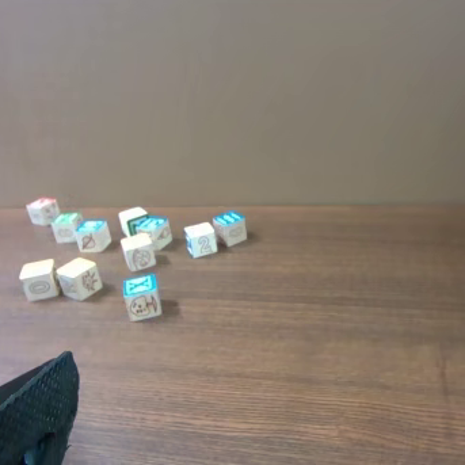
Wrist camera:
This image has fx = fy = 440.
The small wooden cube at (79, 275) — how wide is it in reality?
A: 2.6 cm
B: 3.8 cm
B
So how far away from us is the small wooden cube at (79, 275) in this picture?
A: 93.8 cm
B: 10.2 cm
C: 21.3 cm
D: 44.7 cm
D
